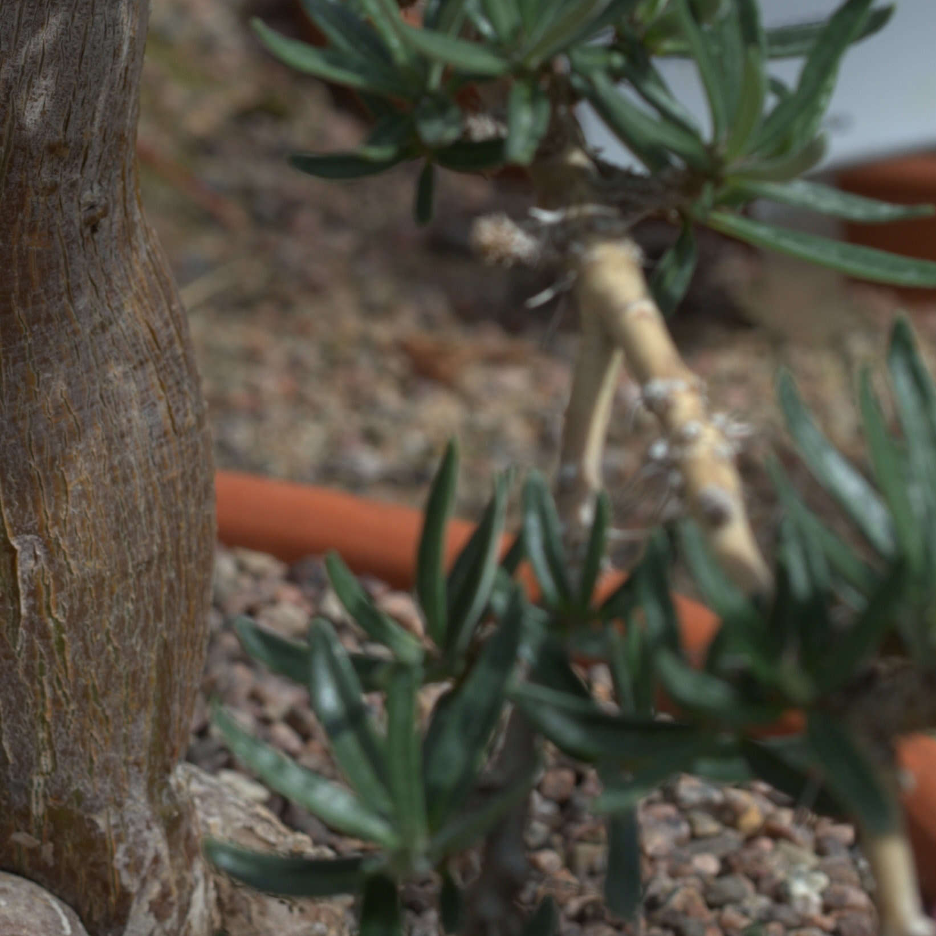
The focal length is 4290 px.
The picture puts the thin twig at pixel (668, 399) at a depth of 611 millimeters.
